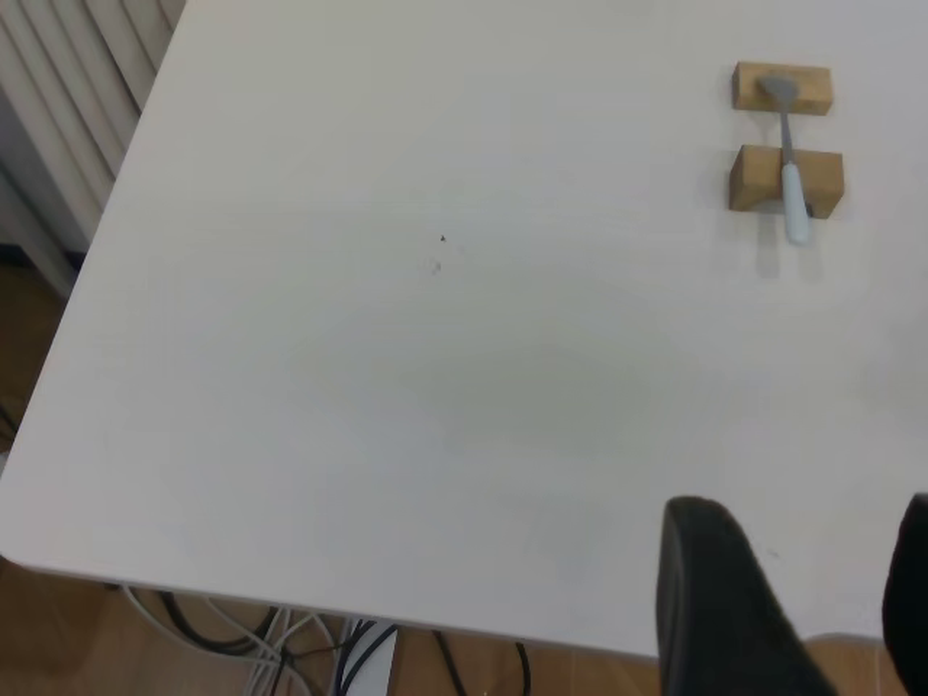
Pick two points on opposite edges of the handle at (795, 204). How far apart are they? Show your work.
Physical size ~ 5.0 cm
Endpoints: (791, 162), (799, 243)
Size in the image = sqrt((799 - 791)**2 + (243 - 162)**2) = 81 px
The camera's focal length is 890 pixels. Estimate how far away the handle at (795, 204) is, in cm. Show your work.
Distance from the camera = focal length * physical size / size in the image = 890 * 5.0 / 81 = 54.9 cm
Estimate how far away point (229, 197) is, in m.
0.577
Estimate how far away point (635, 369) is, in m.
0.516
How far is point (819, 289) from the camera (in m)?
0.537
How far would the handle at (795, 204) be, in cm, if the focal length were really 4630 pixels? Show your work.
Distance from the camera = focal length * physical size / size in the image = 4630 * 5.0 / 81 = 285.8 cm
